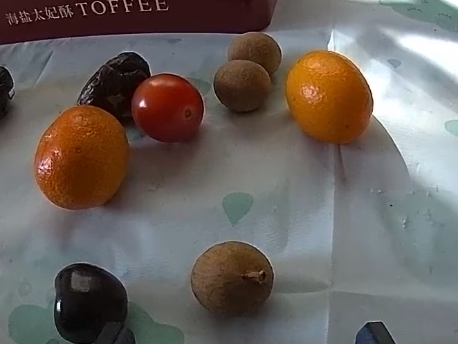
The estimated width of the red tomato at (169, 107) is 3.1 centimetres.
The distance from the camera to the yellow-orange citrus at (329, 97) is 15.8 centimetres.
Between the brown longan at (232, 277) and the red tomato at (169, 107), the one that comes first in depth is the brown longan.
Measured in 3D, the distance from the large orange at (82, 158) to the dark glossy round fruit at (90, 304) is 5.2 centimetres.
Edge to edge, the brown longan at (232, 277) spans 2.6 centimetres.
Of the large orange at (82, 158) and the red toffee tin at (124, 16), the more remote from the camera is the red toffee tin.
